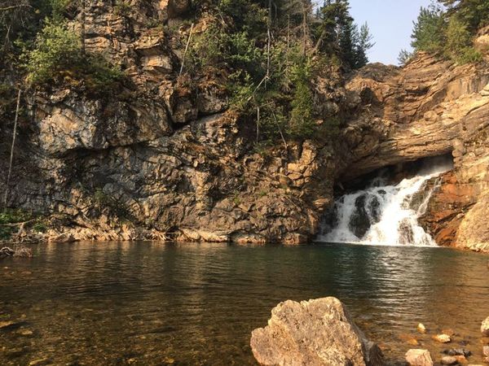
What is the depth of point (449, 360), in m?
7.758
